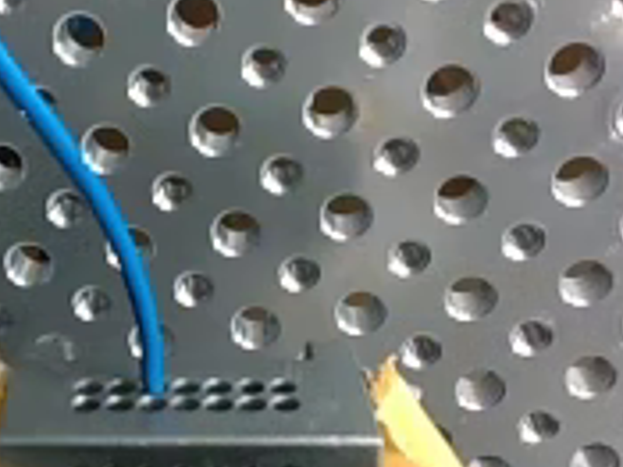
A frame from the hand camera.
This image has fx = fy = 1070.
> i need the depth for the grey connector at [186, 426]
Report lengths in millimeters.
121
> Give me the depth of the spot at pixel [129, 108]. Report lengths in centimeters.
18.6
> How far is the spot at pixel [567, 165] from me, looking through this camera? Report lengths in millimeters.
201
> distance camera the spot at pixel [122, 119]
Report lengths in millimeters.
187
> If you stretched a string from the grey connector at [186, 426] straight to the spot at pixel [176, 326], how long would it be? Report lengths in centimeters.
8.5
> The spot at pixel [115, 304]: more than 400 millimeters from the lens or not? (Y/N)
N
